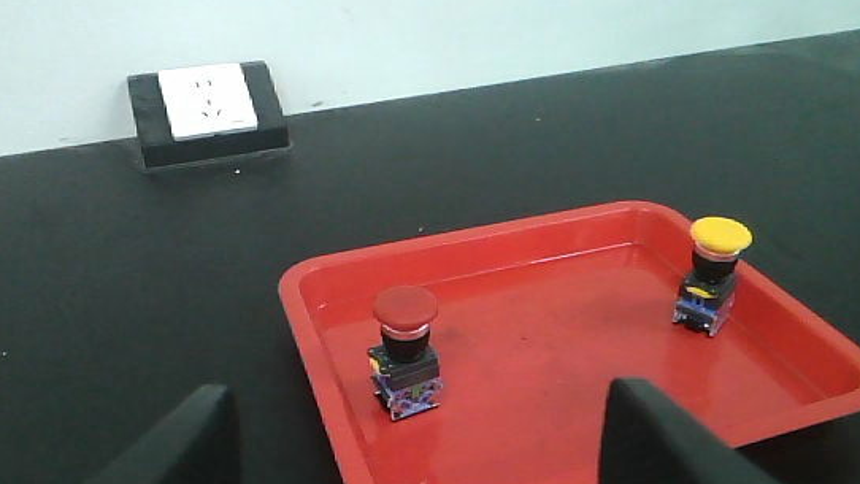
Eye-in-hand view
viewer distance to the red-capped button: 17.9 in.
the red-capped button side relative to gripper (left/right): Left.
